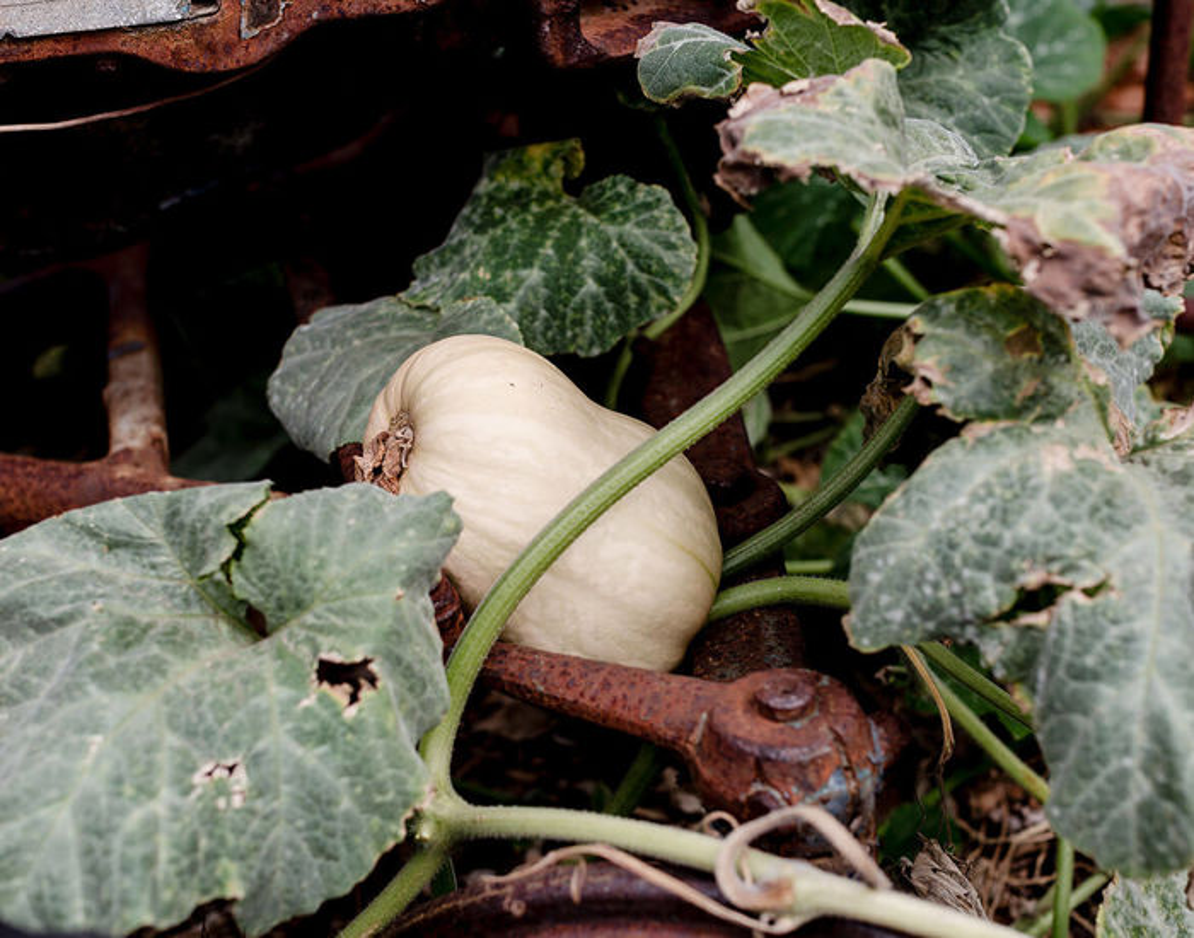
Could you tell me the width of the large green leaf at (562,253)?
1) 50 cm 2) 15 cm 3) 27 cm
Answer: 2
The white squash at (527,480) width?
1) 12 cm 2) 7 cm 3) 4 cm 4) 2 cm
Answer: 1
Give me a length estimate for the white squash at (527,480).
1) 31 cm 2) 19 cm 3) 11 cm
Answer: 2
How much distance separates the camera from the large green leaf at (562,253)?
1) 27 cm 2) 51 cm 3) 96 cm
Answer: 3
